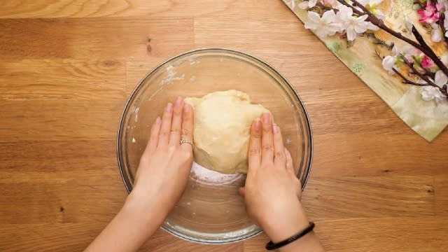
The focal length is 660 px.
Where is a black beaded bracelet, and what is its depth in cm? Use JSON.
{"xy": [290, 239], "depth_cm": 88.1}
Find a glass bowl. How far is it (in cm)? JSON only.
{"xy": [205, 185], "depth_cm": 92.5}
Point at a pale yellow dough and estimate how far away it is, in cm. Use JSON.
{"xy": [223, 129], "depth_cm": 85.9}
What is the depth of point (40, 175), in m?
0.934
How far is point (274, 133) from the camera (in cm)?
90.4
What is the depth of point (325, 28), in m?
0.921
